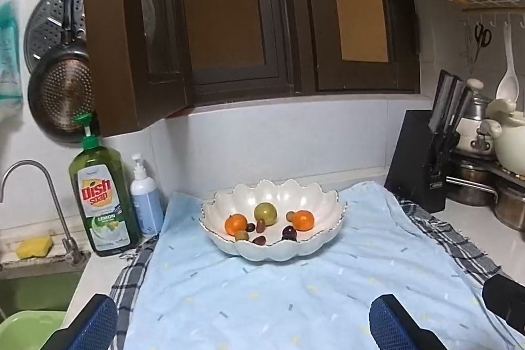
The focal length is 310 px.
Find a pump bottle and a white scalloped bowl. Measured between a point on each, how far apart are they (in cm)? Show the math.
Pump bottle: at (146, 199), depth ≈ 62.7 cm
White scalloped bowl: at (317, 239), depth ≈ 49.0 cm
Difference across the image ≈ 33.4 cm
Depth difference = 62.7 - 49.0 = 13.7 cm
Distance = sqrt(difference across the image^2 + depth difference^2) = sqrt(33.4^2 + 13.7^2) = 36.1 cm
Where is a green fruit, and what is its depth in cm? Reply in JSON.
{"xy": [265, 213], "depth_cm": 63.4}
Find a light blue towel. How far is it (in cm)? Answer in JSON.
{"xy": [272, 344], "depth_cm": 36.9}
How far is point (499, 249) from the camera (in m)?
0.463
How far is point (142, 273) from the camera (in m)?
0.534
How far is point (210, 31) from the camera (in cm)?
71.5
